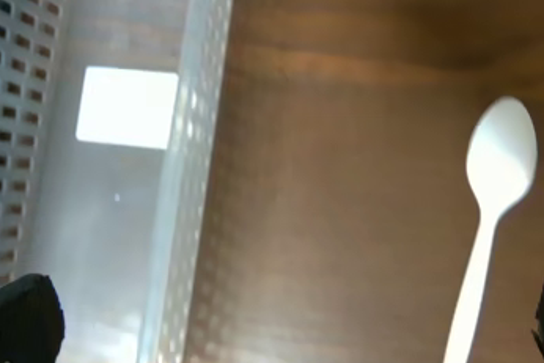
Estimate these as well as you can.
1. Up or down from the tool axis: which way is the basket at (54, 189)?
down
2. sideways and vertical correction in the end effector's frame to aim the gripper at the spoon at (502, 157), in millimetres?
right 118 mm, then down 61 mm
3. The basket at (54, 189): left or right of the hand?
left
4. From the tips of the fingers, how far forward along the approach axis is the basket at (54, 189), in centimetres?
19.2 cm
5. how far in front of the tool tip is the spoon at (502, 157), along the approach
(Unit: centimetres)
18.1 cm
